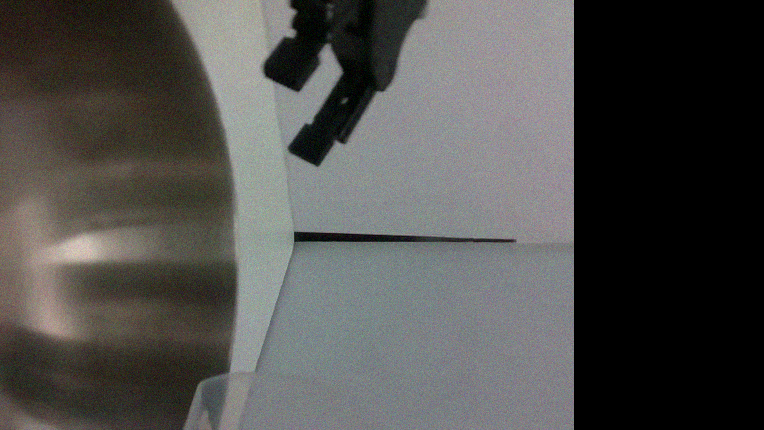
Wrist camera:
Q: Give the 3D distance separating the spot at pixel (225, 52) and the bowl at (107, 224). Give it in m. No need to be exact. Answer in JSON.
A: {"estimate_m": 0.32}
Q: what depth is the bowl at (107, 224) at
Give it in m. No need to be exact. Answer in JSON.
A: {"estimate_m": 0.27}
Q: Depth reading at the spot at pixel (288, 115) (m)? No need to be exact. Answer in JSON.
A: {"estimate_m": 0.73}
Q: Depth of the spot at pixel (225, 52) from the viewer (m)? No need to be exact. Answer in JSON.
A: {"estimate_m": 0.54}
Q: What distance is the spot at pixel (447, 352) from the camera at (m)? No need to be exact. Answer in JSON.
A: {"estimate_m": 0.62}
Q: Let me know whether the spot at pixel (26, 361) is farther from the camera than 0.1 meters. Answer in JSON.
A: {"estimate": true}
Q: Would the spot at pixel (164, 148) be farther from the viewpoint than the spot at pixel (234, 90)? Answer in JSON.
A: {"estimate": false}
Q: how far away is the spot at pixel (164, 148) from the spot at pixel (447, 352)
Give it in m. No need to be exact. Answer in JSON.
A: {"estimate_m": 0.47}
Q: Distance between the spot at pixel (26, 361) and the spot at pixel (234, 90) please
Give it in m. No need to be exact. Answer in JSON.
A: {"estimate_m": 0.38}
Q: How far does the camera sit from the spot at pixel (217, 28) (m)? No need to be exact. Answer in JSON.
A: {"estimate_m": 0.52}
